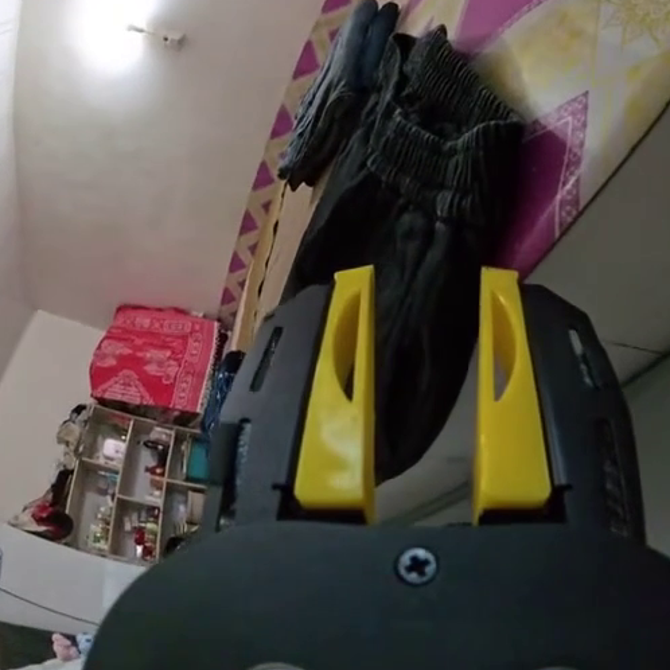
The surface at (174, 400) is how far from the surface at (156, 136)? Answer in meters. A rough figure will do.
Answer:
~2.0m.
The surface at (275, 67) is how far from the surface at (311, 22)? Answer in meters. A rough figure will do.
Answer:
~0.3m.
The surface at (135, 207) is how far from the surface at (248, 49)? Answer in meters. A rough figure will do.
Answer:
~1.5m.
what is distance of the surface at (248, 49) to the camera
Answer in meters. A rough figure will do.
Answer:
~1.7m.
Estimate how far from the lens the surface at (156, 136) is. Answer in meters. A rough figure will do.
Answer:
~2.2m.
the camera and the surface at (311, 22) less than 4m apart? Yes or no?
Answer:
Yes.
